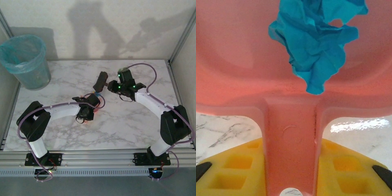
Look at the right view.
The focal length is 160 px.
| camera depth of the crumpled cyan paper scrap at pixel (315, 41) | 2.6 in |
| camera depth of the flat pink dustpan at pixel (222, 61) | 3.6 in |
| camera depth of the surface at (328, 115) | 2.5 in |
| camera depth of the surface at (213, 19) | 3.3 in |
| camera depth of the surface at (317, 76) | 2.8 in |
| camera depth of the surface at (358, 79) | 3.6 in |
